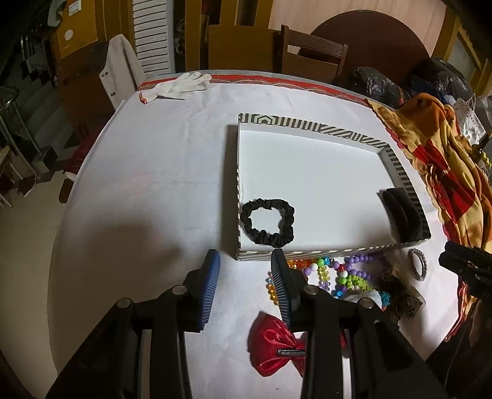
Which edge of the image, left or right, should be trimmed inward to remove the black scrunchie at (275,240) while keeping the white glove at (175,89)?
right

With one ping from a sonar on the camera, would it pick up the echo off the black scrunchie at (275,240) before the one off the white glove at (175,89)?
yes

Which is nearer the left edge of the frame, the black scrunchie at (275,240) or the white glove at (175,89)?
the white glove

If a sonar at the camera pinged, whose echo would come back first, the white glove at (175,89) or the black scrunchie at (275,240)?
the black scrunchie

